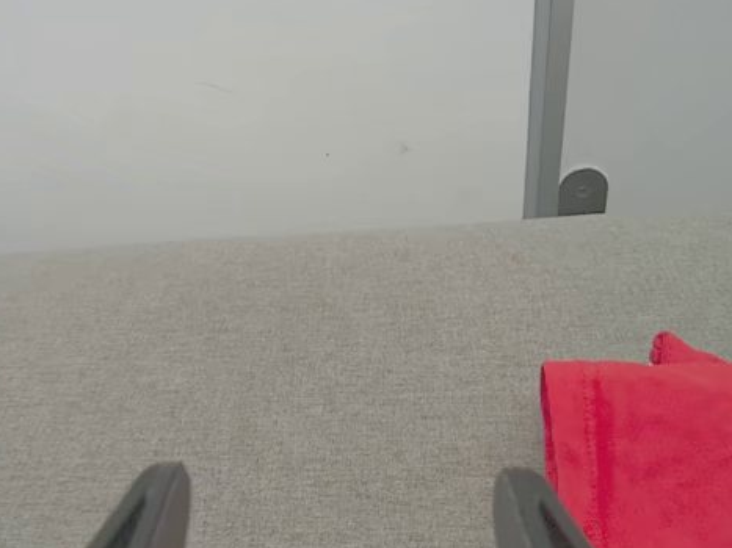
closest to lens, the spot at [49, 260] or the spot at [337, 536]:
the spot at [337, 536]
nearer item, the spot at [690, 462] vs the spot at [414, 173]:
the spot at [690, 462]
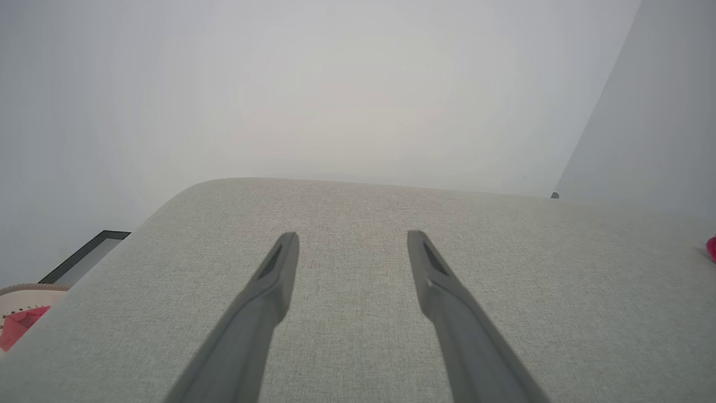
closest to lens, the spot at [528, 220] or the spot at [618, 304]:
the spot at [618, 304]
